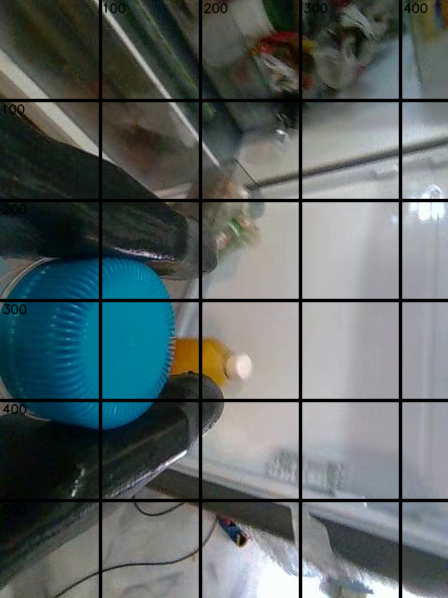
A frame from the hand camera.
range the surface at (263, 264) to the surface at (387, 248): 18 centimeters
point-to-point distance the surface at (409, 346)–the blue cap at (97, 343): 41 centimeters
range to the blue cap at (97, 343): 6 centimeters
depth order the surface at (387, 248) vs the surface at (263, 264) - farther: The surface at (263, 264)
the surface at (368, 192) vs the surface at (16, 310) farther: The surface at (368, 192)
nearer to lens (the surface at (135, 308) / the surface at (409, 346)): The surface at (135, 308)
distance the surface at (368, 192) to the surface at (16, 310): 59 centimeters
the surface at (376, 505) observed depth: 34 centimeters
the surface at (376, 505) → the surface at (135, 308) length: 37 centimeters
